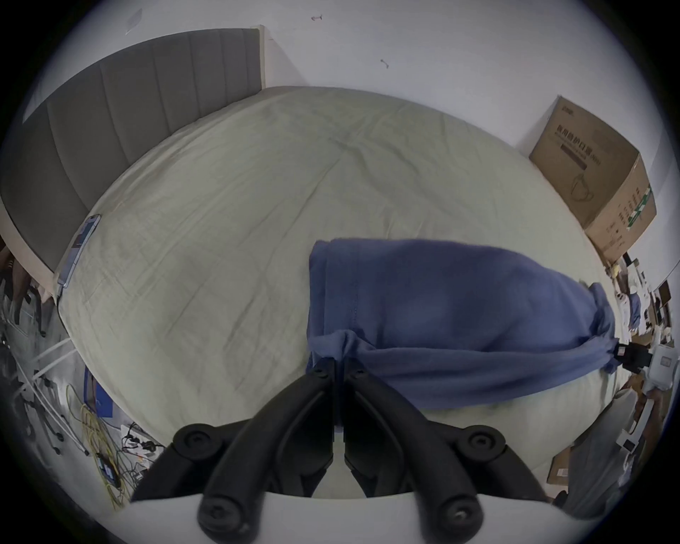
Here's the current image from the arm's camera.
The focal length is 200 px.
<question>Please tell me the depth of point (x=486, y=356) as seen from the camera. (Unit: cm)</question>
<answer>~11.5 cm</answer>
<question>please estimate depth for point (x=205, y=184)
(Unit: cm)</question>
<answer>~21.5 cm</answer>
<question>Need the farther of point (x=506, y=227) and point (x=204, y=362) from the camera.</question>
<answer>Point (x=506, y=227)</answer>
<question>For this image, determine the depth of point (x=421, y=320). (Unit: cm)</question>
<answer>~13.7 cm</answer>
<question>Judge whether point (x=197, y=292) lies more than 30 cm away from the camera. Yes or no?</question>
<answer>No</answer>
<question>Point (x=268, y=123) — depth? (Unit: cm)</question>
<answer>~33.7 cm</answer>
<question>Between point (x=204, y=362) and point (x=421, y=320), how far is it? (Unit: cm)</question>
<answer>~16.0 cm</answer>
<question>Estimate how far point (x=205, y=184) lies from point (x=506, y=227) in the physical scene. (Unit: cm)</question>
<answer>~43.5 cm</answer>
